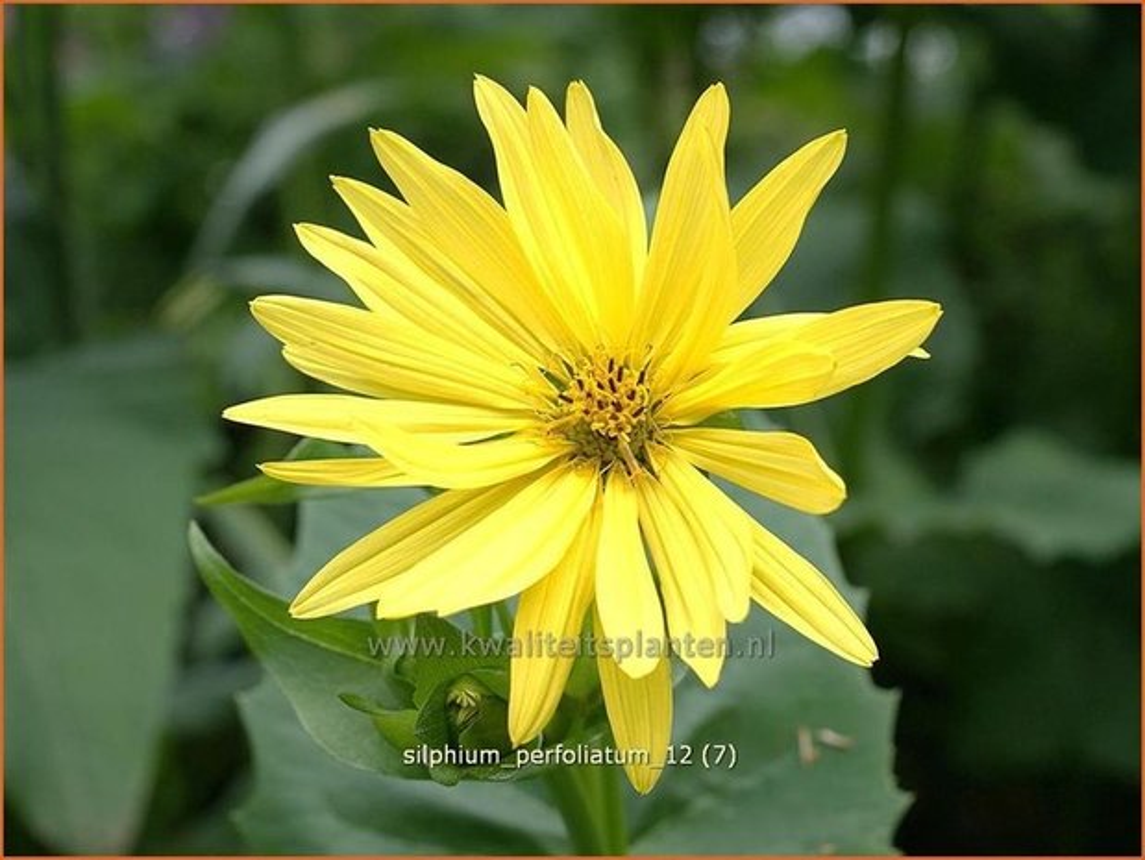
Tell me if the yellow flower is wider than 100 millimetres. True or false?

False

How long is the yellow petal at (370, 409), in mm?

~31 millimetres

